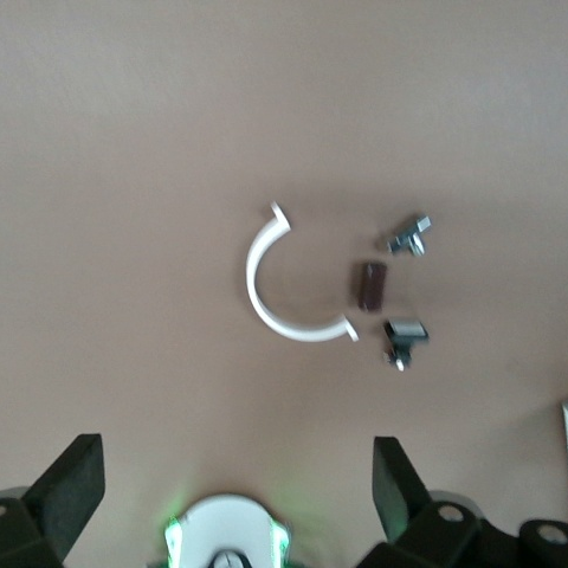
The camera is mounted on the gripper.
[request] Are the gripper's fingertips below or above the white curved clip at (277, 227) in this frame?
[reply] below
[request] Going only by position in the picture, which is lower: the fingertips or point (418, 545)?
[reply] point (418, 545)
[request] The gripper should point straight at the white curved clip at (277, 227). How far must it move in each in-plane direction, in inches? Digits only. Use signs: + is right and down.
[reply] (+1, -4)
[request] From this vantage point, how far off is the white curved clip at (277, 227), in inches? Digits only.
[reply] 21
